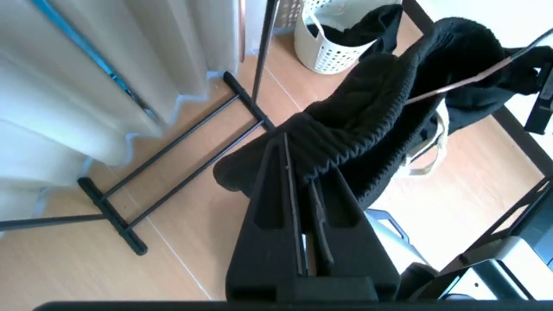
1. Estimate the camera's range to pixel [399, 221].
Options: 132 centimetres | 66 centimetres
132 centimetres
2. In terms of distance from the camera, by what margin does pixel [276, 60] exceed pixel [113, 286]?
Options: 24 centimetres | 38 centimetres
24 centimetres
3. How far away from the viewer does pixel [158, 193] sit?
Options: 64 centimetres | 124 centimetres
124 centimetres
